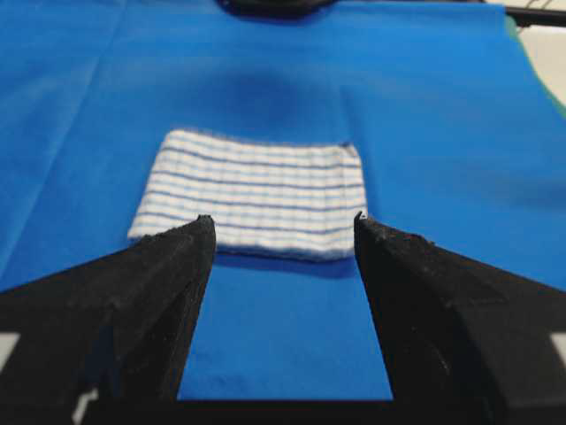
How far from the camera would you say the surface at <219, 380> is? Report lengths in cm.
36.7 cm
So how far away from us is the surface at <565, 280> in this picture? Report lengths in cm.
44.5 cm
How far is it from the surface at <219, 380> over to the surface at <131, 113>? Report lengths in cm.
32.0 cm
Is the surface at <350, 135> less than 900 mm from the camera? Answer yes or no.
yes
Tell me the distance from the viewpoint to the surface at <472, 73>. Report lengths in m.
0.677 m
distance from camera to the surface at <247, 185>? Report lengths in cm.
49.9 cm
